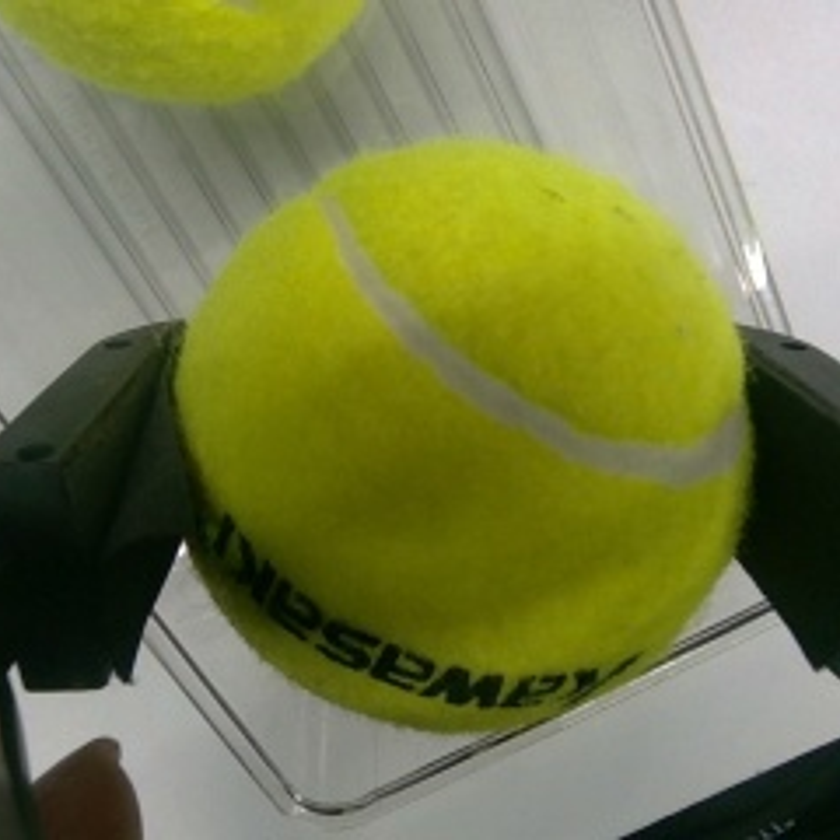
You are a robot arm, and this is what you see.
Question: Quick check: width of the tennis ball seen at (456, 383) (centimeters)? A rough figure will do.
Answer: 6 centimetres

